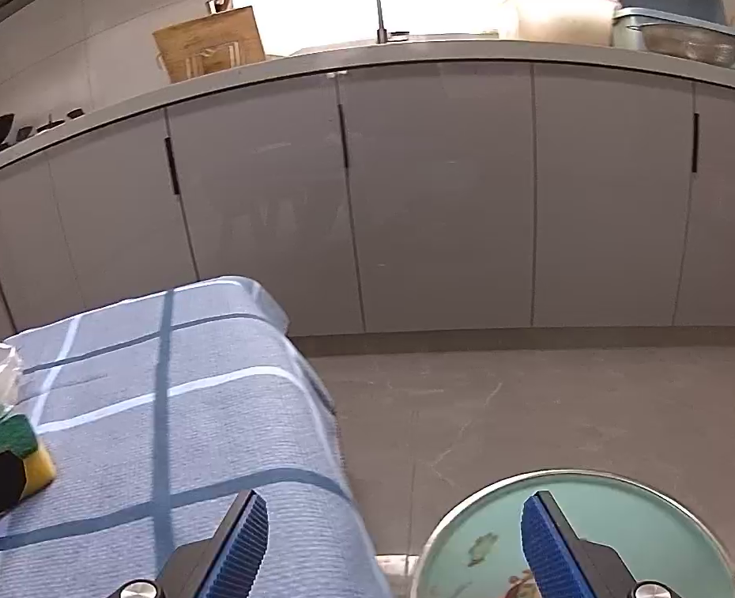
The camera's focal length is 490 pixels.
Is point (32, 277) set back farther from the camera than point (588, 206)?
Yes.
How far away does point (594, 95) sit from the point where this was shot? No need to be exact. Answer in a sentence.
The depth is 94 centimeters.
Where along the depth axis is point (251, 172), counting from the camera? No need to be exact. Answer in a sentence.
That's 112 centimeters.
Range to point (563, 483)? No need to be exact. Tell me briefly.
Roughly 31 centimeters.
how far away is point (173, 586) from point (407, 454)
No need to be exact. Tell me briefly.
approx 91 centimeters
